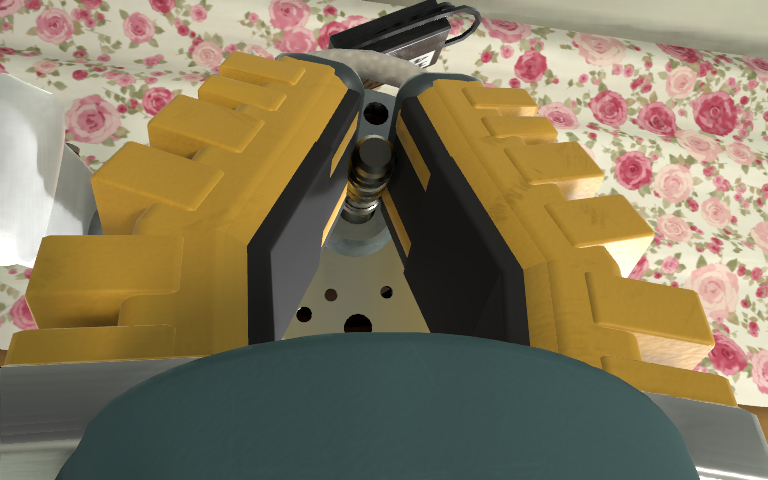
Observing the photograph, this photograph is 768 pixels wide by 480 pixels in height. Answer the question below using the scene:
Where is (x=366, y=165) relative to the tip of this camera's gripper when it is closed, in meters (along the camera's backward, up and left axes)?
(0.006, -0.001, 0.001)

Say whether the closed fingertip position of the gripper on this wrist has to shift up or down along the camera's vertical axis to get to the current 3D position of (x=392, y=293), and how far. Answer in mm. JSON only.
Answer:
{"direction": "down", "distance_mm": 28}

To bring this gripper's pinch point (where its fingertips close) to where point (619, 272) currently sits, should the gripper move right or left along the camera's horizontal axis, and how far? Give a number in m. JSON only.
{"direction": "right", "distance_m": 0.035}

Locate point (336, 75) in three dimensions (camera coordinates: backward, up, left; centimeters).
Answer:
(-10.7, 2.9, 0.8)

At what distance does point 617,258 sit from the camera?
90mm

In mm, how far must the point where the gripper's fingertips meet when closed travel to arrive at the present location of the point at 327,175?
21

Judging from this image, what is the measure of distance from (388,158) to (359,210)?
22mm

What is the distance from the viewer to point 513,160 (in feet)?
0.315

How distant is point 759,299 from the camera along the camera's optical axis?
3.559 ft

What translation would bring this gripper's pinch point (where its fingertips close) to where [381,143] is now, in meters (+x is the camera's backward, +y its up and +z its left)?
(0.005, 0.003, -0.002)

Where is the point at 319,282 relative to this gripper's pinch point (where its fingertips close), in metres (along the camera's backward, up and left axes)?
(-0.025, -0.025, 0.013)

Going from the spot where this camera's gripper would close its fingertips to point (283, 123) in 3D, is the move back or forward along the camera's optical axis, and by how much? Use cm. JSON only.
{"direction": "back", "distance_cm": 2.4}

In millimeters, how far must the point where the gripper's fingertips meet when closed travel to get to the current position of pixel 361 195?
8

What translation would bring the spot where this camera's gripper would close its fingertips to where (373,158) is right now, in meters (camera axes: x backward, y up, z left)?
(0.006, 0.000, -0.001)

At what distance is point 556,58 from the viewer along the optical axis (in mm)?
1131

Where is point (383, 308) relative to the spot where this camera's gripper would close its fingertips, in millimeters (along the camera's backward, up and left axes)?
(-26, -31, -2)

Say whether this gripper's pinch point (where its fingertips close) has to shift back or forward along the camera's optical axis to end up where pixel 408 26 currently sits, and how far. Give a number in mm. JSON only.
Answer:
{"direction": "forward", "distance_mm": 49}

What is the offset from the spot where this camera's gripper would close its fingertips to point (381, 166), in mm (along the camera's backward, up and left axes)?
(6, -1, -2)
